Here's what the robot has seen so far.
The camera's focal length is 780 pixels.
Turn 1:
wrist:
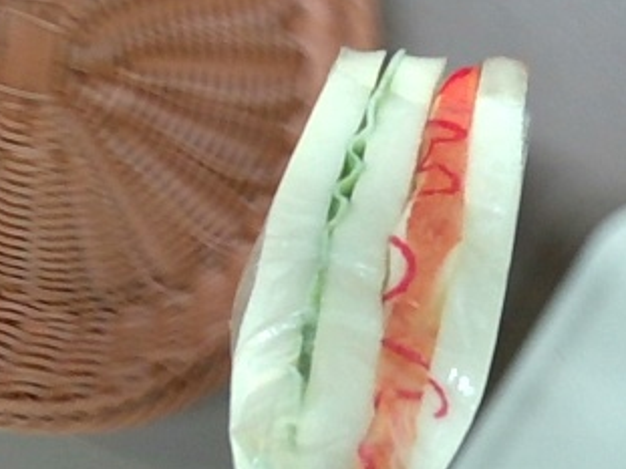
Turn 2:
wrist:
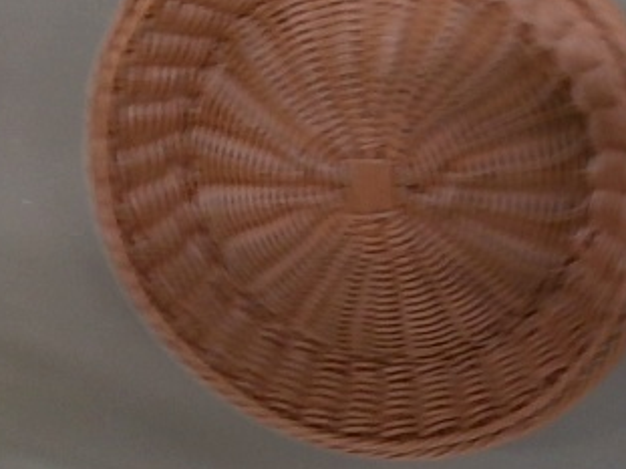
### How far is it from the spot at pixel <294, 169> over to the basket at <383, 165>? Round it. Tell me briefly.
5 centimeters or so.

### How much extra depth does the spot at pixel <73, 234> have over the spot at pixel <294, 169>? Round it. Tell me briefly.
8 centimeters.

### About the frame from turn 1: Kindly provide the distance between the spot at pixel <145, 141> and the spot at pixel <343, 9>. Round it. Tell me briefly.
Best guess: 11 centimeters.

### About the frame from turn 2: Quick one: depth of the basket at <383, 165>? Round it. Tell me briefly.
Roughly 41 centimeters from the viewpoint.

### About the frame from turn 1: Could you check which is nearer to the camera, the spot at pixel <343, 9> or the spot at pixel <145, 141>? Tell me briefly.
Going with the spot at pixel <343, 9>.

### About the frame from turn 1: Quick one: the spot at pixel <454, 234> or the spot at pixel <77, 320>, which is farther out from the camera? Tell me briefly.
The spot at pixel <77, 320>.

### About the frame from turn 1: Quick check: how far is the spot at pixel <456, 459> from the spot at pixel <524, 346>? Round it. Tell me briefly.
Best guess: 6 centimeters.

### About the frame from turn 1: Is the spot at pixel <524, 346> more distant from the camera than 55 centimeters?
no

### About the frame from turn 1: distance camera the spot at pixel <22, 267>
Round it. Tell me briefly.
36 centimeters.

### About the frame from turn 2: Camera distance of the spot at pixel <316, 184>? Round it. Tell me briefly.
Depth: 43 centimeters.

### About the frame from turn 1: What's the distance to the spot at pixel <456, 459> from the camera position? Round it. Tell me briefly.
33 centimeters.

